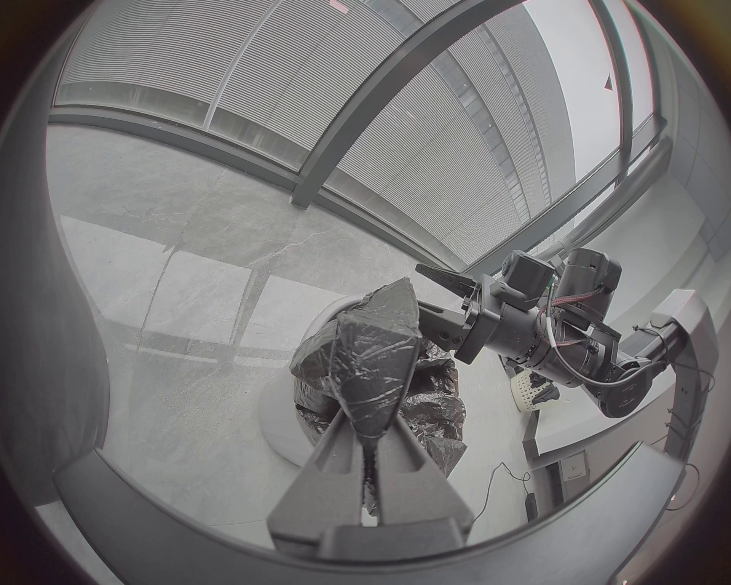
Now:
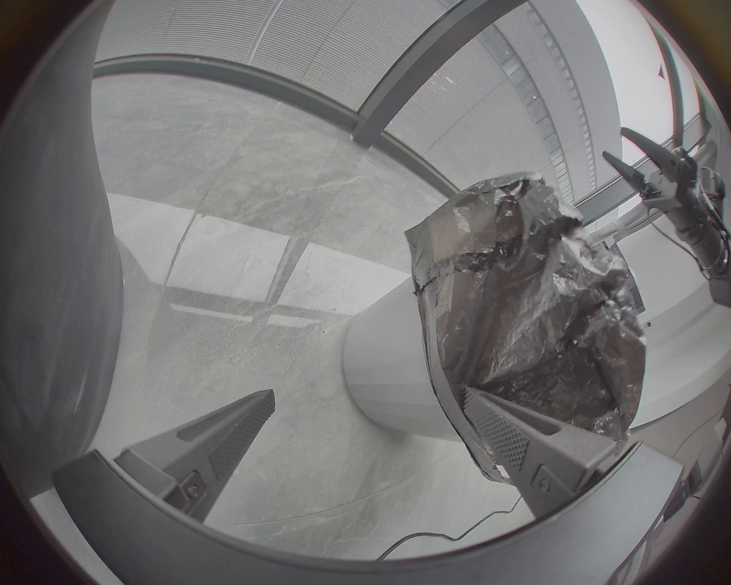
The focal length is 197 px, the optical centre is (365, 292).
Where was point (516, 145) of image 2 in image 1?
[452, 187]
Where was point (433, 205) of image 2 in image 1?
[367, 256]
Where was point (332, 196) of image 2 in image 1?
[259, 272]
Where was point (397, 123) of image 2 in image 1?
[337, 176]
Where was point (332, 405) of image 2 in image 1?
[254, 445]
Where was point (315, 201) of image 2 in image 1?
[242, 281]
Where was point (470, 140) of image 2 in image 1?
[406, 189]
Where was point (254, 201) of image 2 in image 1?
[192, 288]
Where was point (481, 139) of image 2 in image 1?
[416, 186]
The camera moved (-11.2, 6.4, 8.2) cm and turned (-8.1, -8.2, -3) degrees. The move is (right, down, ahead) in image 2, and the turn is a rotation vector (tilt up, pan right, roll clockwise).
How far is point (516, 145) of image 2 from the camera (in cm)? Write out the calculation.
In image 1: (452, 187)
Lens distortion: too large to triangulate
Depth ≈ 61.3 cm
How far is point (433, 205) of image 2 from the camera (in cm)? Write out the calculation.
In image 1: (367, 256)
Lens distortion: too large to triangulate
Depth ≈ 63.6 cm
